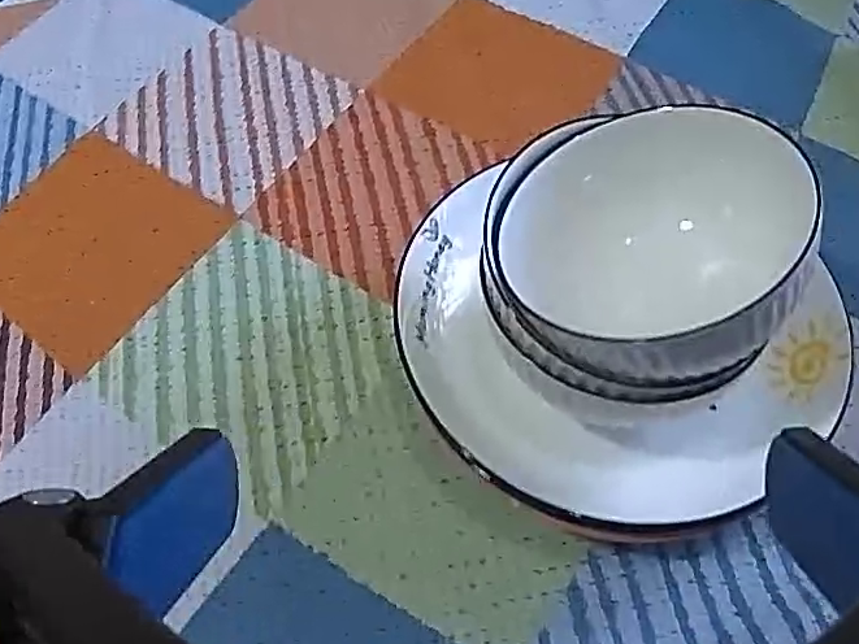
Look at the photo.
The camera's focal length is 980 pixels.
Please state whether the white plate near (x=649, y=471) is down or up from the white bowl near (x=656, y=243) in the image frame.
down
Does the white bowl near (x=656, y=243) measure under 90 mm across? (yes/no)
no
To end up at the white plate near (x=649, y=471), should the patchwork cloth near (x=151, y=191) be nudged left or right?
right
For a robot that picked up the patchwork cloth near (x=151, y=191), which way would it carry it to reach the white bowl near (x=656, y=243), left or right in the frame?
right
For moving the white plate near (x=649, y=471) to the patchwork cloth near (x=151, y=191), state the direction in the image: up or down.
up
